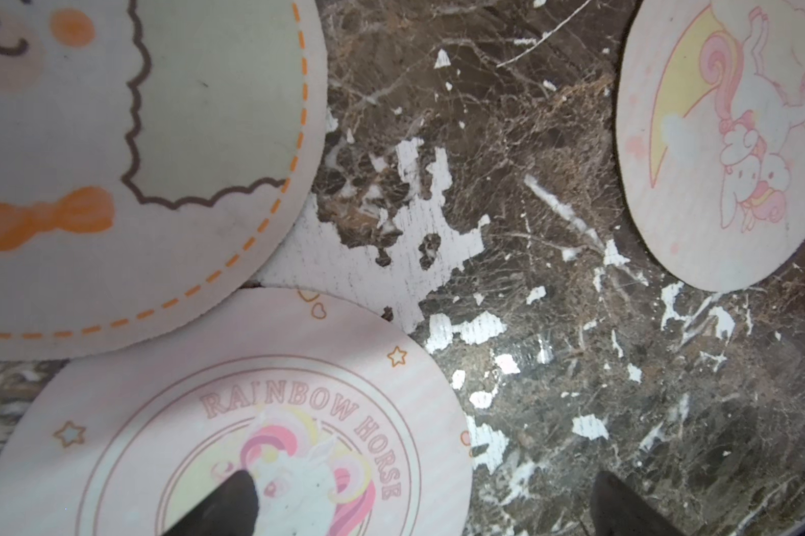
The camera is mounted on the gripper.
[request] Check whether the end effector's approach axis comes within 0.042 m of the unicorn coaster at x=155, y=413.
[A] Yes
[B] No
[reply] [B] No
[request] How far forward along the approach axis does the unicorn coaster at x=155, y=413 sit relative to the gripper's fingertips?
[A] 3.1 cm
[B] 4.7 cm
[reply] [A] 3.1 cm
